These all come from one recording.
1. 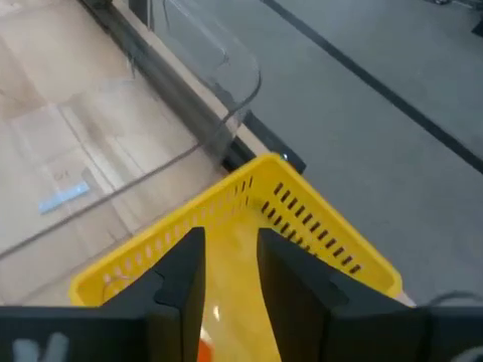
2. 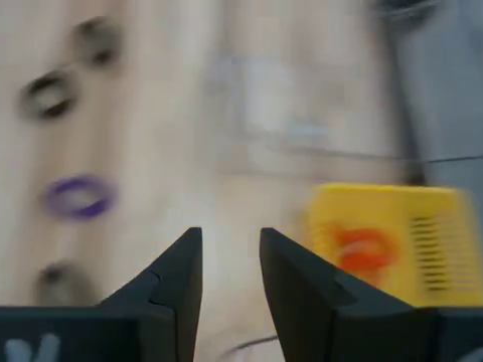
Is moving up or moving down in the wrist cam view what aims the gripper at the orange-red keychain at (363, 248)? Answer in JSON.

{"estimate": "down"}

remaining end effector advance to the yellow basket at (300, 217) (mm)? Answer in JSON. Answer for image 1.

{"estimate_mm": 104}

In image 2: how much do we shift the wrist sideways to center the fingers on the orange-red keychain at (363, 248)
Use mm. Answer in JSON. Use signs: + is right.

{"right_mm": 151}

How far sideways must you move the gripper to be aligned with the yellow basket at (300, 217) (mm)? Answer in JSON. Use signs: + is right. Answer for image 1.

{"right_mm": 55}

